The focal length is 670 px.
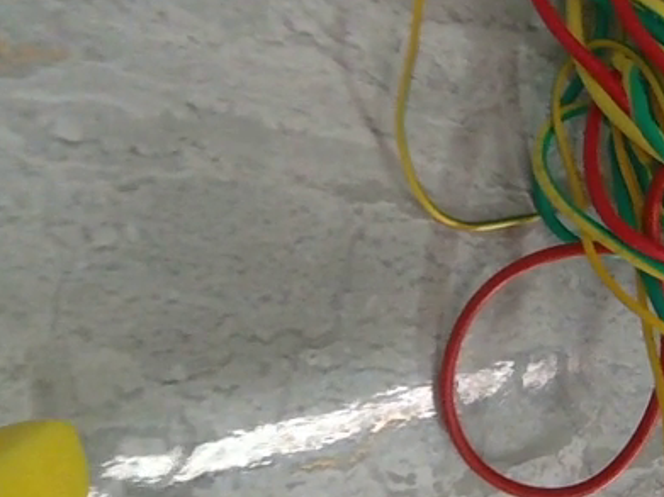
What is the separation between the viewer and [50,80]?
12.8 cm

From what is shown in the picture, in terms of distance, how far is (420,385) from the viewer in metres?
0.15

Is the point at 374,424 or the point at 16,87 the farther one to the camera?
the point at 374,424

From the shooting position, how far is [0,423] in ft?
0.44

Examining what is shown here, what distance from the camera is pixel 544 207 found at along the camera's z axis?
14.9cm

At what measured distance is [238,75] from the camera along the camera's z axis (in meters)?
0.13

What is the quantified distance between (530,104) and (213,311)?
0.08 metres

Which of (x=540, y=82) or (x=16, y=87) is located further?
(x=540, y=82)

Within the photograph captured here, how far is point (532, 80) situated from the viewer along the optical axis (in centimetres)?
14.7

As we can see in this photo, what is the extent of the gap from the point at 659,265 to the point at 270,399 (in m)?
0.09

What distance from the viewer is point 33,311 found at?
5.24 inches

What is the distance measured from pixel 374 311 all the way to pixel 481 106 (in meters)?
0.05

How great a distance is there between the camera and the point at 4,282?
0.13 metres

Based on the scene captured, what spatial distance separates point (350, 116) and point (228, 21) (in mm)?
31

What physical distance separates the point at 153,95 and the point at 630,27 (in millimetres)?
95

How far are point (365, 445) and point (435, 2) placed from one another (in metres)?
0.10

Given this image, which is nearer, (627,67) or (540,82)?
(627,67)

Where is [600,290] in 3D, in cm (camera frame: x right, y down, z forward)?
(6.5, 1.0, 15.7)

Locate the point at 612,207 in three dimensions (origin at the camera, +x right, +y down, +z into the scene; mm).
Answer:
(56, -8, 129)

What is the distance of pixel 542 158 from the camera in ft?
0.48

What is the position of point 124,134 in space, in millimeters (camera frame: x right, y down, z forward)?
(-40, -22, 132)
